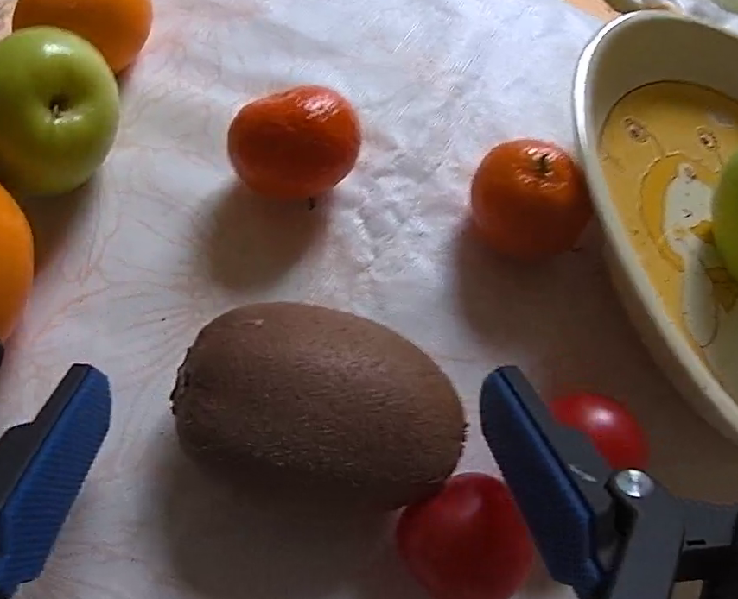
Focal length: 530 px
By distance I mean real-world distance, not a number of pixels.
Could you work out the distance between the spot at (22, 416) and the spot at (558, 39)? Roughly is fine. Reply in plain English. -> Going straight from the spot at (22, 416) to the spot at (558, 39) covers 26 cm.
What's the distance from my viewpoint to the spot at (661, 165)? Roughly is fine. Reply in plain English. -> From the viewpoint of this photo, the spot at (661, 165) is 18 cm away.
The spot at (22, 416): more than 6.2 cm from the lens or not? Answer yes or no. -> yes
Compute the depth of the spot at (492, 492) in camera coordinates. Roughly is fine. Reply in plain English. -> In this image, the depth of the spot at (492, 492) is roughly 11 cm.
